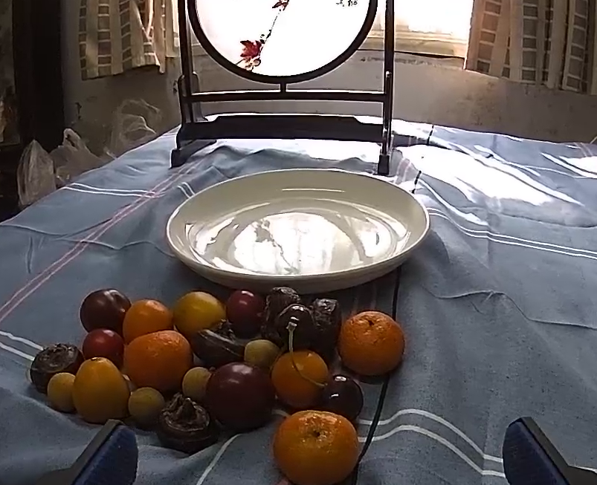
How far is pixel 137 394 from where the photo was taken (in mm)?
252

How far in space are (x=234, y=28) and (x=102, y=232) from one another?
40.2 cm

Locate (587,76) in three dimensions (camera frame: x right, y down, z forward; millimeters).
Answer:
(761, -473, 996)

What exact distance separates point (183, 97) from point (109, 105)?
106.4 cm

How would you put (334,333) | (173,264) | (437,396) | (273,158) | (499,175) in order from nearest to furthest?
(437,396) < (334,333) < (173,264) < (499,175) < (273,158)

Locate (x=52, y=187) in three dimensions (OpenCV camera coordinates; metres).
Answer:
(-0.804, -0.198, 1.343)

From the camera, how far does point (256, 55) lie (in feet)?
2.33

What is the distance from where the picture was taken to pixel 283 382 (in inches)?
10.10

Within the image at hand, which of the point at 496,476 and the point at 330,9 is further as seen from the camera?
the point at 330,9

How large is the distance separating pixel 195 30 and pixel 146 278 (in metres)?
0.48

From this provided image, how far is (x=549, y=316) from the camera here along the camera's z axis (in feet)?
1.10

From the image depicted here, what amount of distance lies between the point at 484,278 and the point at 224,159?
474 mm

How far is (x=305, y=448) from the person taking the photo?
204 mm

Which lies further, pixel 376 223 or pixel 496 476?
pixel 376 223

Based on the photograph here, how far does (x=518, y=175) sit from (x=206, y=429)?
614 mm

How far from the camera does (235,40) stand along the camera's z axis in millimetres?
700

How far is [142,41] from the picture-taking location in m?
1.29

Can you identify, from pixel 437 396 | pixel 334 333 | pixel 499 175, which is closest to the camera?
pixel 437 396

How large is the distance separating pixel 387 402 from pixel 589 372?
0.15m

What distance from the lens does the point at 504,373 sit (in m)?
0.27

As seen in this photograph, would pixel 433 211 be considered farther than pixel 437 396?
Yes

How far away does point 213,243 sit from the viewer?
0.46 m

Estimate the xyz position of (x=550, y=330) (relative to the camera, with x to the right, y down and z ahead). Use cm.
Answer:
(19.8, 6.5, 31.7)
